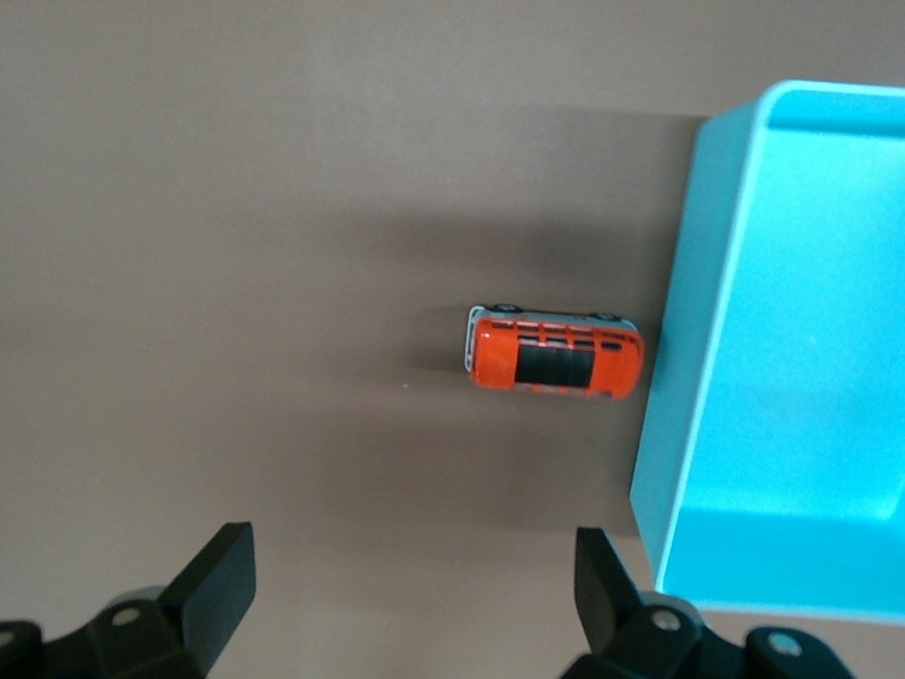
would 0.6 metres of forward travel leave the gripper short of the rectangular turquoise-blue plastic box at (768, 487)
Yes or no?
no
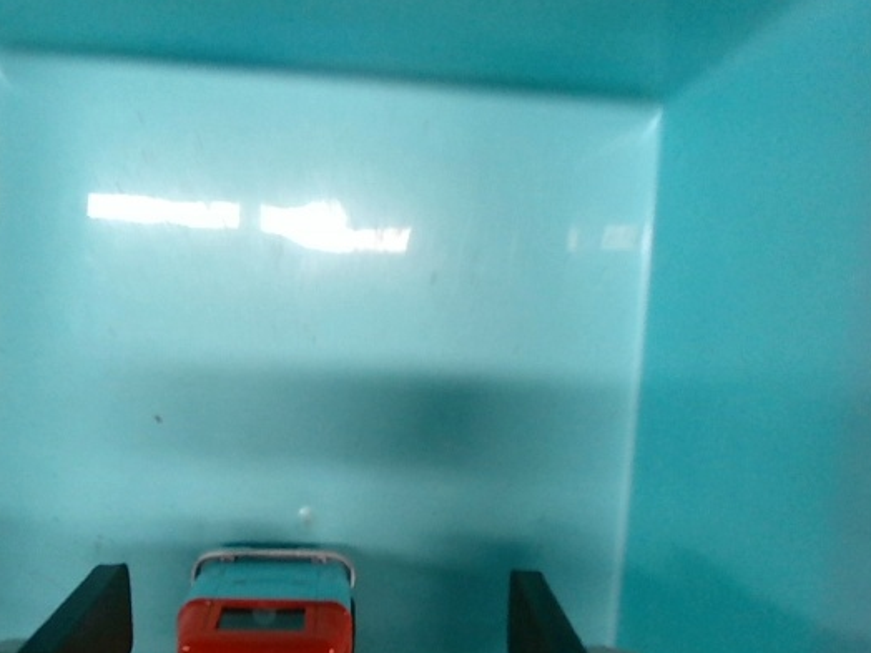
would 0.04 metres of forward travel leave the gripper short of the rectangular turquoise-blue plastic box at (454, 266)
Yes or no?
yes
